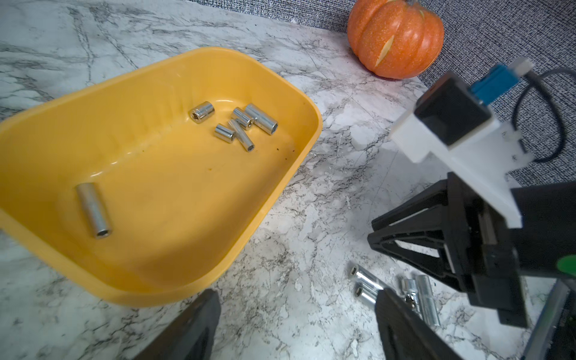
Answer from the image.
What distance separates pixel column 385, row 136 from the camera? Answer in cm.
About 35.8 centimetres
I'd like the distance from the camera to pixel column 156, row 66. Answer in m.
About 0.181 metres
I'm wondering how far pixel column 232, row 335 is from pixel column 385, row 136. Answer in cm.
About 34.6 centimetres
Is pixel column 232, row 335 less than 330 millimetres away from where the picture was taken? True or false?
True
